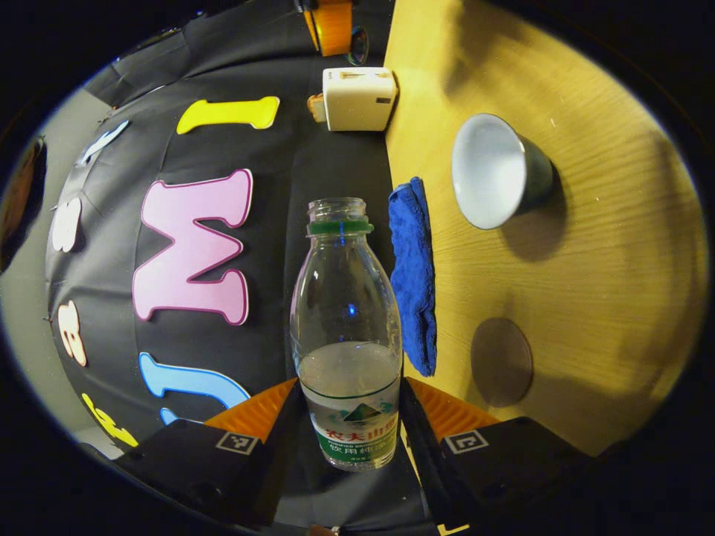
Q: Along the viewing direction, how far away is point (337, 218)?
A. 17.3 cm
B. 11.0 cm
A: B
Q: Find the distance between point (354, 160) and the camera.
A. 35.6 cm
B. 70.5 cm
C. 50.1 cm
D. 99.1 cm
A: C
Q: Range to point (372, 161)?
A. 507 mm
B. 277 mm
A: A
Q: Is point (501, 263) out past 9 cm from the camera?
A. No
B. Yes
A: B
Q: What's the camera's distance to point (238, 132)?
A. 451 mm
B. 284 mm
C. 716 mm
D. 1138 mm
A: A
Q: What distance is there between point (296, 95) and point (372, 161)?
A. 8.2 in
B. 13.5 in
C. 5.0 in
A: B
